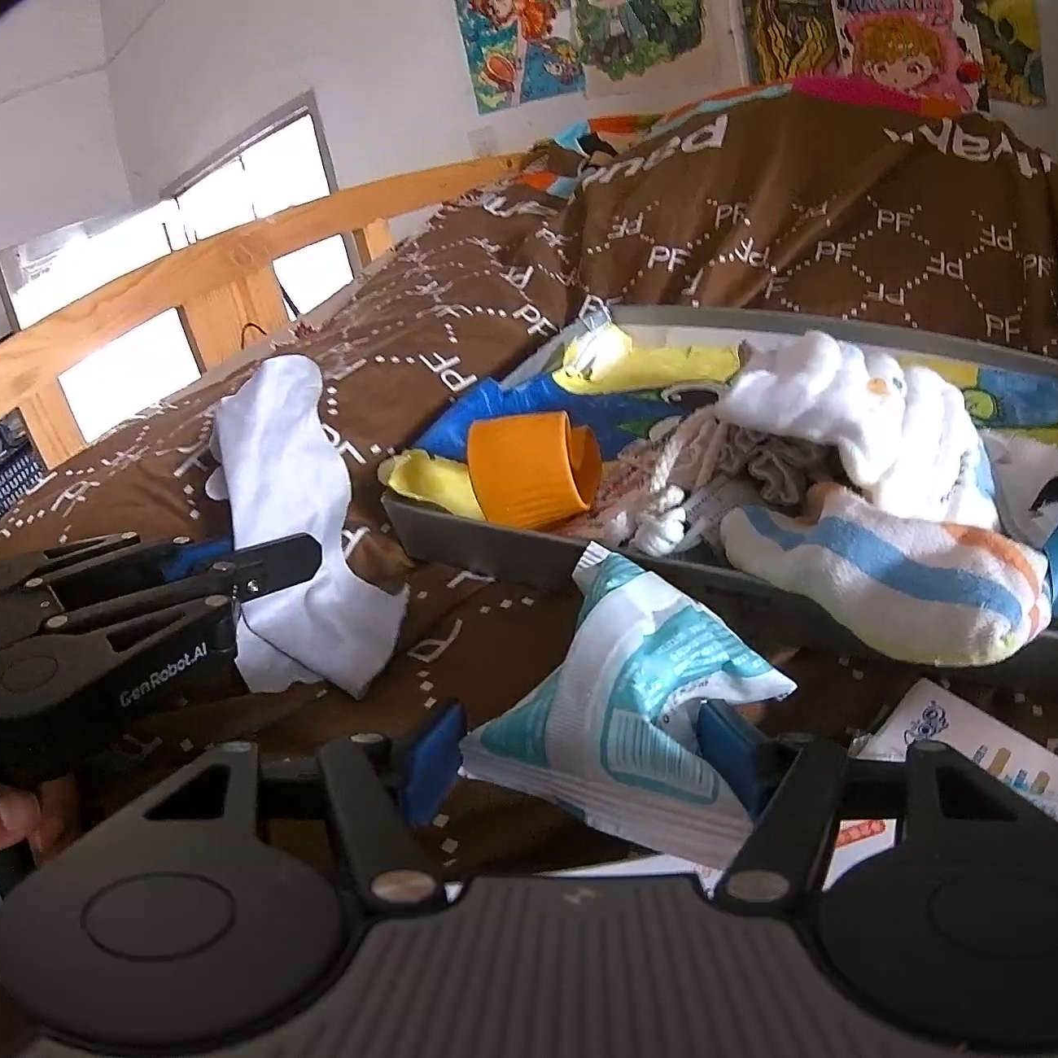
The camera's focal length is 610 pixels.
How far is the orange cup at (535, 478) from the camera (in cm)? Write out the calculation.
Physical span ≈ 4.7 cm
Opposite edges: (528, 413), (541, 531)
Span in the image = sqrt((541 - 528)^2 + (531 - 413)^2) = 119 px
Distance = focal length * physical span / span in the image = 610 * 4.7 / 119 = 24.1 cm
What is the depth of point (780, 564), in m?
0.182
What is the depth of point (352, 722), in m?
0.200
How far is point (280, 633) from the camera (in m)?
0.224
